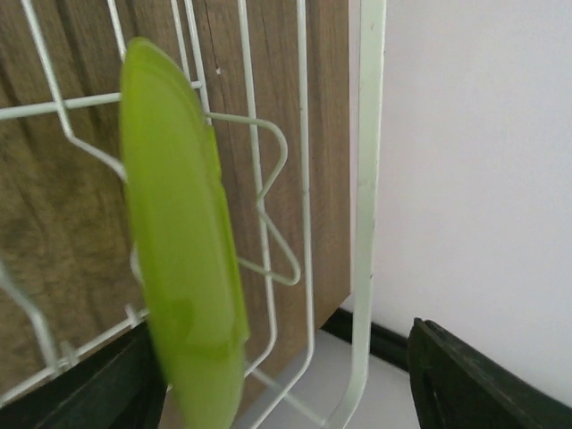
If you faced the camera, which of your ears, left or right, would be nearer to the rack near (372, 35)?

left

Where, left or right, would the rack near (372, 35) be in a left-right mirrored copy of the picture?

left

